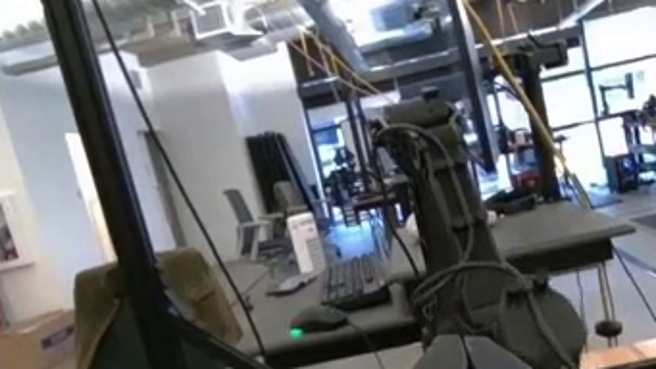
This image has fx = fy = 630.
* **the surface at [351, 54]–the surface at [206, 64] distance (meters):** 1.3
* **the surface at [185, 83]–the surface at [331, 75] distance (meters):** 1.3
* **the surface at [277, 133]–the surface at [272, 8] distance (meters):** 1.1
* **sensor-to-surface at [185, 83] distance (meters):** 6.0
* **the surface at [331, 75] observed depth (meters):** 5.9
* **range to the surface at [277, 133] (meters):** 6.0
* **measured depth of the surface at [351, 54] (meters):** 5.7
